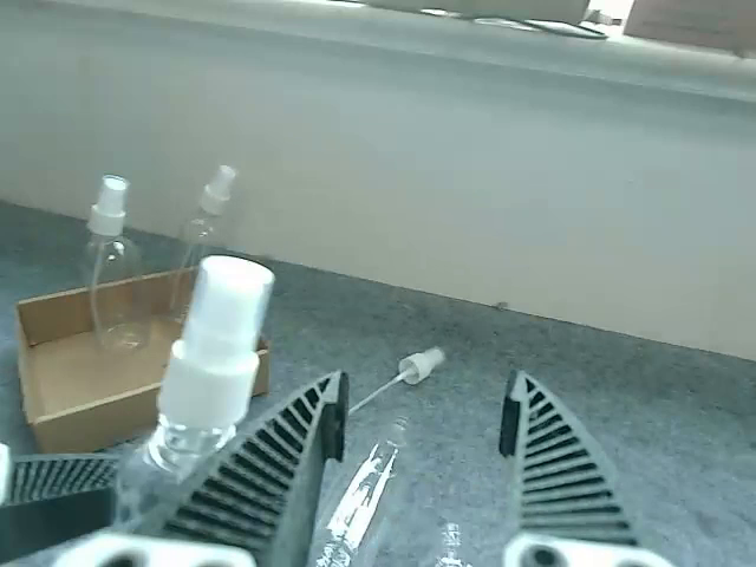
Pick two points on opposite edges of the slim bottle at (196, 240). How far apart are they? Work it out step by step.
Real size ≈ 2.7 cm
Opposite edges: (180, 234), (210, 246)
Size in pixels = √((210 − 180)² + (246 − 234)²) = 32 px
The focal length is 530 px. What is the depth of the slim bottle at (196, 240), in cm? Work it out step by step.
Distance = focal length × real size / size in pixels = 530 × 2.7 / 32 = 44.7 cm
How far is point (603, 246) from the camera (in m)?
0.51
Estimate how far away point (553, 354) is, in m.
0.48
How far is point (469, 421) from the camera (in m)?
0.41
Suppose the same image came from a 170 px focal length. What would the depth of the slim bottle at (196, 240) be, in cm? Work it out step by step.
Distance = focal length × real size / size in pixels = 170 × 2.7 / 32 = 14.3 cm
